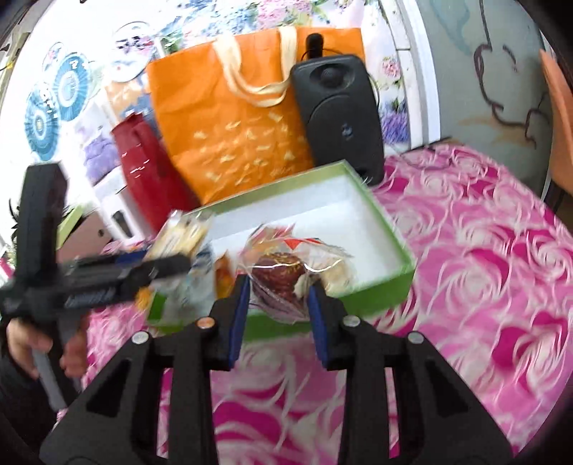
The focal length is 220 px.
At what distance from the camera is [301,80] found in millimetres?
268

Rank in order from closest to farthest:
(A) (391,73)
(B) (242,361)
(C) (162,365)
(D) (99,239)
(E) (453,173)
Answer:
(C) (162,365) → (B) (242,361) → (E) (453,173) → (A) (391,73) → (D) (99,239)

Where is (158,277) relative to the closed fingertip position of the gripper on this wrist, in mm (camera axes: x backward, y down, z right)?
(-17, 3, -90)

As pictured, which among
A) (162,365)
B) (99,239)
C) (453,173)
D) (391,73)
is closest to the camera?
(162,365)

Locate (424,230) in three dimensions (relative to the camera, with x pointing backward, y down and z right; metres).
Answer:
(-0.252, 0.008, 0.203)

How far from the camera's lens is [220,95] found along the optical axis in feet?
1.115

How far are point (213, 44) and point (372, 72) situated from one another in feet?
1.051

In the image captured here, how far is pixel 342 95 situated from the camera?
0.271 m

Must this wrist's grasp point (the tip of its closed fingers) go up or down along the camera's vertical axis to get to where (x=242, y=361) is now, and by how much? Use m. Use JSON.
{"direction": "down", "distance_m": 0.110}

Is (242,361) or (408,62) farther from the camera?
(408,62)

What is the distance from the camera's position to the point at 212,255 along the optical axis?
0.265 metres

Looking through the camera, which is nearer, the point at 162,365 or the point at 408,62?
the point at 162,365

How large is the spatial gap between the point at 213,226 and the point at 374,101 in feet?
1.104

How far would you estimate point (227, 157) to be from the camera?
400mm

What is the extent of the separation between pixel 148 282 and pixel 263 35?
1.397 ft

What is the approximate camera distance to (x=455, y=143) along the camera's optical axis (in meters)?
0.382

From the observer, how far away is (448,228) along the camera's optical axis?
23.7 cm

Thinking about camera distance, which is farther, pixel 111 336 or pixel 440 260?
pixel 111 336

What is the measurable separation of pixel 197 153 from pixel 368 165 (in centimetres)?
30.9

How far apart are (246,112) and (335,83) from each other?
173 millimetres

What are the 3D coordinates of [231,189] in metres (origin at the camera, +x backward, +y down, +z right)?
(-0.424, -0.070, -0.088)

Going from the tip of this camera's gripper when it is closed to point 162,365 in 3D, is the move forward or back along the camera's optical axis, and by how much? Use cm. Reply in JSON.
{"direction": "back", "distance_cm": 6.6}

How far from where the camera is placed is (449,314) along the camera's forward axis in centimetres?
16.0

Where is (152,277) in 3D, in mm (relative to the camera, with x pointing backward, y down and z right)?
(-140, 38, -91)

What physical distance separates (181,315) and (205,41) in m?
0.492

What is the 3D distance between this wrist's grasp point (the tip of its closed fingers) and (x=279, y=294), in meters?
0.008

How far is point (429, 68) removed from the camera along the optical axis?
296 millimetres
